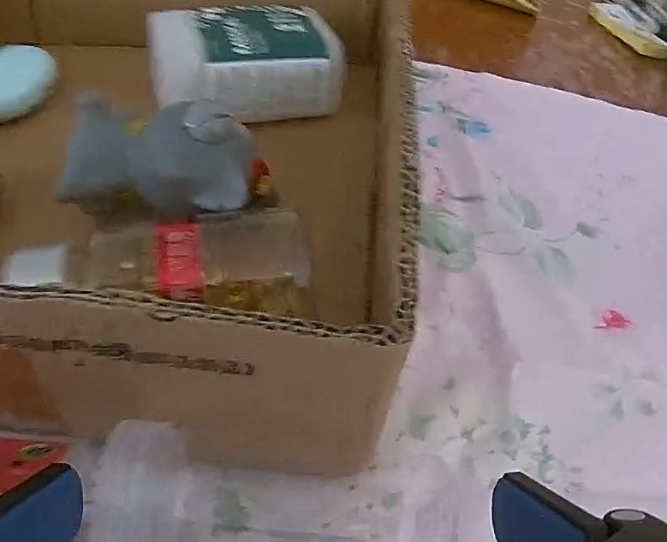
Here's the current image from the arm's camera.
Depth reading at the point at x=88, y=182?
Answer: 8.3 inches
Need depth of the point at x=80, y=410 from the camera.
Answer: 6.7 inches
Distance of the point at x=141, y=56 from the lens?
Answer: 13.3 inches
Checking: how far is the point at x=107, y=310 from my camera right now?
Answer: 5.4 inches
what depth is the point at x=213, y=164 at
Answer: 7.9 inches
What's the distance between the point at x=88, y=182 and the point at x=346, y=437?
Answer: 4.9 inches
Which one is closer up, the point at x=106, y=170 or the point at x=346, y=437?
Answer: the point at x=346, y=437
